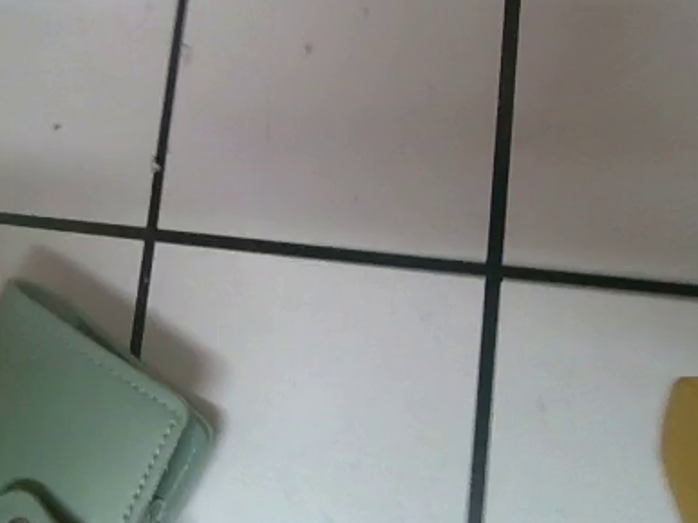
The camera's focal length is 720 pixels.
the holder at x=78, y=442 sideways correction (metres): left 0.062
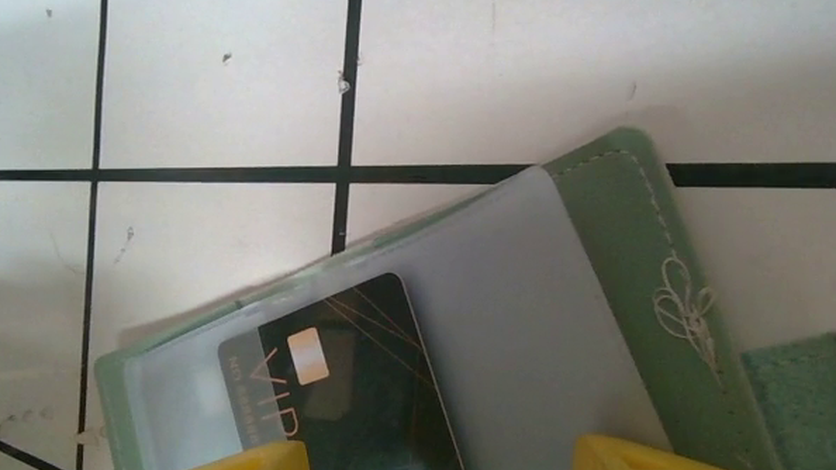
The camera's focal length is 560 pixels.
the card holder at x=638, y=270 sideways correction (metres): right 0.034
